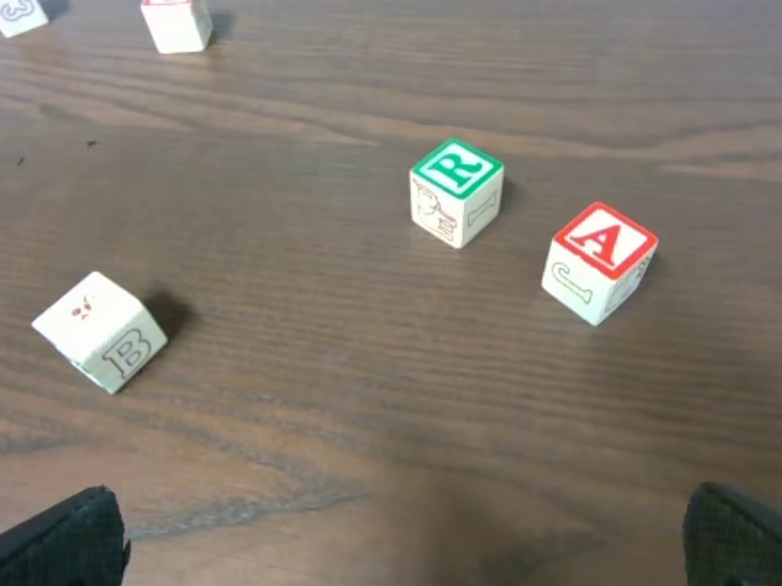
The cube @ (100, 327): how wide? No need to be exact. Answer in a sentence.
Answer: The cube @ (100, 327) is approximately 39 mm in width.
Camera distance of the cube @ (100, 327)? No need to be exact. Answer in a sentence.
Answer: The camera is separated from the cube @ (100, 327) by 212 mm.
